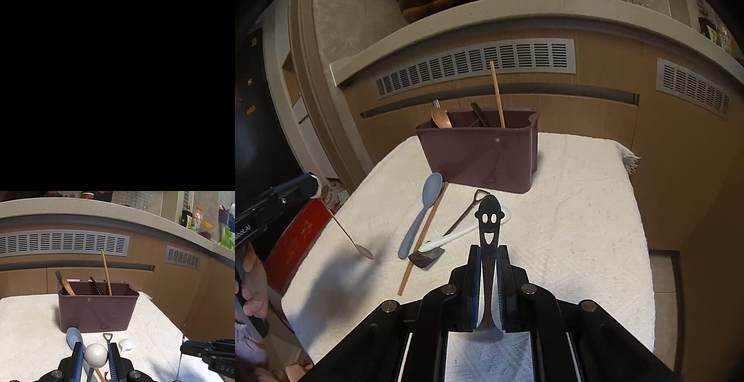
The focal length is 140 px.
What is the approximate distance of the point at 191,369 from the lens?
0.912ft

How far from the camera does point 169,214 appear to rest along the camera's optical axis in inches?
41.55

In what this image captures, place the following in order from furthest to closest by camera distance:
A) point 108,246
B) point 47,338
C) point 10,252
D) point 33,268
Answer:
1. point 108,246
2. point 33,268
3. point 10,252
4. point 47,338

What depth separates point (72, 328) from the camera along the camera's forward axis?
305mm

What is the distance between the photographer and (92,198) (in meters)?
0.834

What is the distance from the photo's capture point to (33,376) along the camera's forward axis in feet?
0.615

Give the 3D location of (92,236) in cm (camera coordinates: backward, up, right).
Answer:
(-46.7, 17.4, -7.9)

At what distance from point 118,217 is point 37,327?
1.368ft

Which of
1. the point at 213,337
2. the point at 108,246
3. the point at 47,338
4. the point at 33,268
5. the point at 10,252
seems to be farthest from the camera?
the point at 213,337

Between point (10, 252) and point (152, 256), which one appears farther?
point (152, 256)

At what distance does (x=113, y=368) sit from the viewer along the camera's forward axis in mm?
81

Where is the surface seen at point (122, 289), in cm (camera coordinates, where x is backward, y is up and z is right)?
(-40.1, -0.7, 1.3)

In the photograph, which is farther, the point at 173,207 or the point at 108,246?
the point at 173,207

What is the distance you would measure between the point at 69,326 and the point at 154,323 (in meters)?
0.257

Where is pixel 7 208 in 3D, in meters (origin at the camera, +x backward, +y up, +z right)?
(-0.290, 0.252, -0.306)

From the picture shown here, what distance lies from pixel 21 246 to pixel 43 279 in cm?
14.2

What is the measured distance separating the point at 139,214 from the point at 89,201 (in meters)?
0.182

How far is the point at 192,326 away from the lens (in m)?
0.871

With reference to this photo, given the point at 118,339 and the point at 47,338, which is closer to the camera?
the point at 47,338

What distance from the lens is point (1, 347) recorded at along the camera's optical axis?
0.217 meters

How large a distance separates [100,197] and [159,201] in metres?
0.539

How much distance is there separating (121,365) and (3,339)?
31.3cm

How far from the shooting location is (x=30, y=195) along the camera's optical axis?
464 mm
